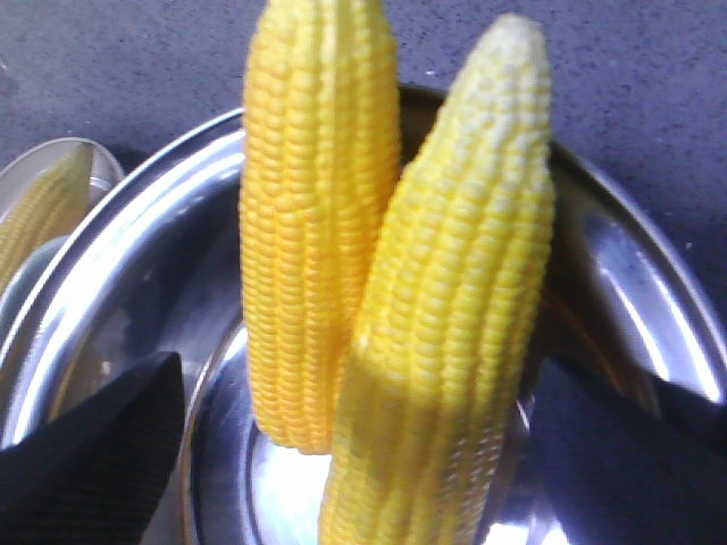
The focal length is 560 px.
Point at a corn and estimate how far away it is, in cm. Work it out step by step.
Location: (445, 320)
Edge pixels: (371, 268), (537, 308)
Span in pixels = √((537 − 371)² + (308 − 268)²) = 171 px
Actual span ≈ 4.4 cm
Distance from the camera = focal length × actual span ÷ span in pixels = 560 × 4.4 ÷ 171 = 14.4 cm
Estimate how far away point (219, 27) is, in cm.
44.6
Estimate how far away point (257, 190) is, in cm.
16.0
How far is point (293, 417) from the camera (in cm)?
19.5
